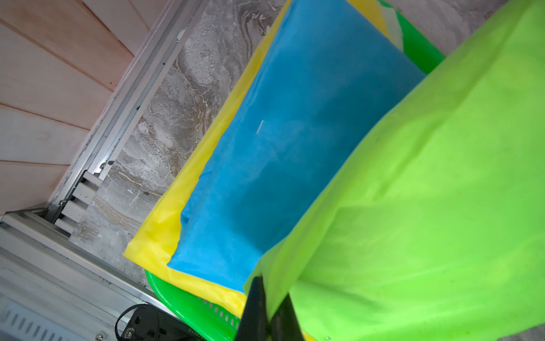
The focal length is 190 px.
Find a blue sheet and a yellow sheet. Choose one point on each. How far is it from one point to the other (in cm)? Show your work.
Blue sheet: pixel (333, 76), depth ≈ 14.6 cm
Yellow sheet: pixel (150, 250), depth ≈ 15.5 cm
Offset across the image ≈ 19.4 cm
Depth offset = 15.5 - 14.6 = 0.9 cm
Total distance = √(offset across the image² + depth offset²) = √(19.4² + 0.9²) = 19.4 cm
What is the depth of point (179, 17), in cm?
30.8
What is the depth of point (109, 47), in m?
0.28
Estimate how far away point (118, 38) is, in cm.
28.4
